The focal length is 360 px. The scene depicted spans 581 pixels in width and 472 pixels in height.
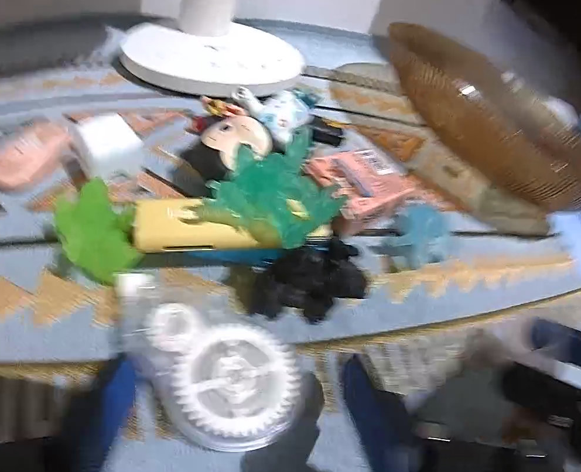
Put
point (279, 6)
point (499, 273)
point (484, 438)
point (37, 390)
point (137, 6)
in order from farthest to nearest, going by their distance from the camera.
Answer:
point (279, 6) > point (137, 6) > point (499, 273) > point (484, 438) > point (37, 390)

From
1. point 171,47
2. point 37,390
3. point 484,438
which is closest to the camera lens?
point 37,390

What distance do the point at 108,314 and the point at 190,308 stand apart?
3.3cm

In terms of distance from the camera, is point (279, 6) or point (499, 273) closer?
point (499, 273)

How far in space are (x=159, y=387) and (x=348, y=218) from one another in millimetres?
114

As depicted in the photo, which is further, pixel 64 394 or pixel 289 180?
pixel 289 180

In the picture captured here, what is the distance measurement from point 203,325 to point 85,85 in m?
0.212

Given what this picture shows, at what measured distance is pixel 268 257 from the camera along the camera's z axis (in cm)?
15.1

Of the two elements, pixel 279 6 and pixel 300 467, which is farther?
pixel 279 6

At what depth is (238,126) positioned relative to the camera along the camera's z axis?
160mm

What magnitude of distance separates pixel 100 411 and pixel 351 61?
407 mm

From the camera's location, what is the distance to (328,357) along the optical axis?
0.140 meters

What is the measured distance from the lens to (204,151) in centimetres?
16.2

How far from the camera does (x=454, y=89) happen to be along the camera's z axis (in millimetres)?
212

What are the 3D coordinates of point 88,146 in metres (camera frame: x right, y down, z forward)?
(-0.092, -0.043, 0.144)

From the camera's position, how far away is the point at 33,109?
7.50 inches

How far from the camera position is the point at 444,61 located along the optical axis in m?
0.369

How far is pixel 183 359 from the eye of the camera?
11.6cm

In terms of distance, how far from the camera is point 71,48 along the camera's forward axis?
0.257m

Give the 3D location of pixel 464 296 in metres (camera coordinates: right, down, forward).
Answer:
(0.101, 0.032, 0.187)

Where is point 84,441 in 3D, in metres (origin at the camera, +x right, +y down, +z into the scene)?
(-0.047, 0.048, 0.063)

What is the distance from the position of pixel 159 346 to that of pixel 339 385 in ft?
0.234

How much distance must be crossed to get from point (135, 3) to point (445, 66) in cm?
35.7
